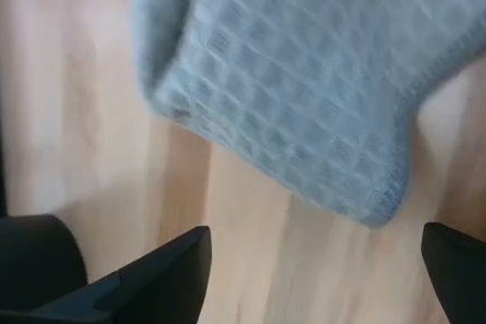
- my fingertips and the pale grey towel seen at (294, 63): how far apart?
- About 5.2 centimeters from the pale grey towel seen at (294, 63).
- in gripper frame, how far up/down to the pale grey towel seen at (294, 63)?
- The TCP, moving up or down in gripper coordinates to center on the pale grey towel seen at (294, 63), needs to go 5.1 centimeters up.
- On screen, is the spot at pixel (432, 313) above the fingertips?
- No.
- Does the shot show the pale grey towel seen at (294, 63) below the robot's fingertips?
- No.
